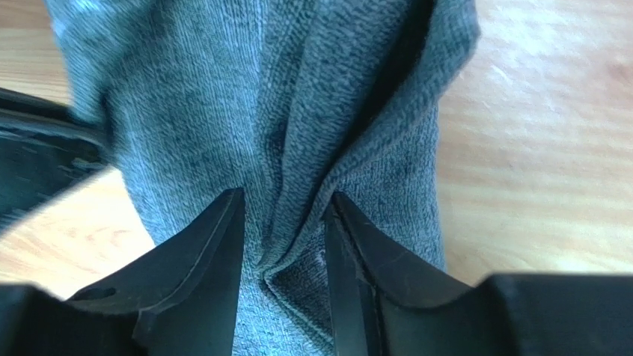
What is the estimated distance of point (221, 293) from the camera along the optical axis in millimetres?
96

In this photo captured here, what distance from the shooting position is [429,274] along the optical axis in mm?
86

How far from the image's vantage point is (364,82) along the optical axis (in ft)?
0.401

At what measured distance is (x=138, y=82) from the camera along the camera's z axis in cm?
13.9

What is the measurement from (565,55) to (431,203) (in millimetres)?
56

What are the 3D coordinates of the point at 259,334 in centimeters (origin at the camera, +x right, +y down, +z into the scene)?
(-2.0, 5.4, 16.9)

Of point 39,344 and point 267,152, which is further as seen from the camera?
point 267,152

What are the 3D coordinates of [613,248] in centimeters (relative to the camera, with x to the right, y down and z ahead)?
(9.3, 2.2, 15.9)

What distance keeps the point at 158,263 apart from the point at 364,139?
0.063 m

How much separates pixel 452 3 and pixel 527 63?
3.3cm

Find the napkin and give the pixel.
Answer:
[260,48]

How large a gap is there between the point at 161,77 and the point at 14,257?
142mm

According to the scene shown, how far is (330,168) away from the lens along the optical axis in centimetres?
13.1

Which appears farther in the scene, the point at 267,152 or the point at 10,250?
the point at 10,250

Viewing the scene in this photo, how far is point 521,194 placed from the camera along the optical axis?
15.7 centimetres

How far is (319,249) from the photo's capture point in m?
0.150

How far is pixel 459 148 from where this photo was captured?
15.3cm

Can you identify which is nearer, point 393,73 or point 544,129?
point 393,73
